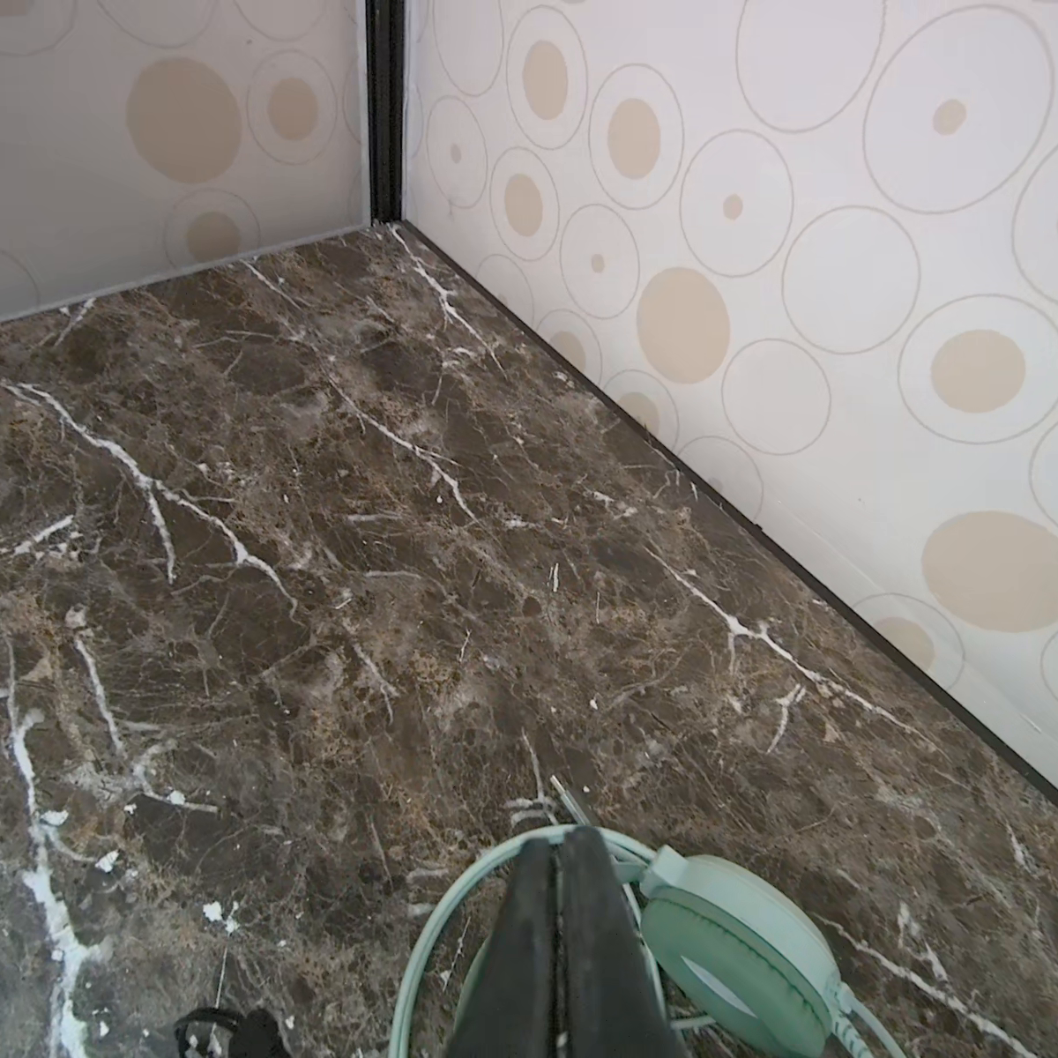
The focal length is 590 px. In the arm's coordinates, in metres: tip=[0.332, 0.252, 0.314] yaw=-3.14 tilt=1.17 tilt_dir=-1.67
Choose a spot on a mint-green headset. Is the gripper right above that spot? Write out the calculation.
Mint-green headset: pixel (735, 945)
Going straight down, the gripper lands at: (430, 990)
Gap right in the image ≈ 0.136 m
Gap up in the image ≈ 0.012 m
Image right, in the arm's axes = (cos(yaw), sin(yaw)) = (cos(-3.14), sin(-3.14)) = (-1.000, -0.002)
Image up, in the arm's axes = (-sin(yaw), cos(yaw)) = (0.002, -1.000)
Move = gap right × image right + gap up × image up = 0.136 × (-1.000, -0.002) + 0.012 × (0.002, -1.000) = (-0.136, -0.012) m
Target = tip + move = (0.332, 0.252) + (-0.136, -0.012) = (0.196, 0.240) m
Length of the move = √((-0.136)² + (-0.012)²) = 0.137 m
Lined up (within 0.02 m)? 0.137 ≥ 0.02, so no
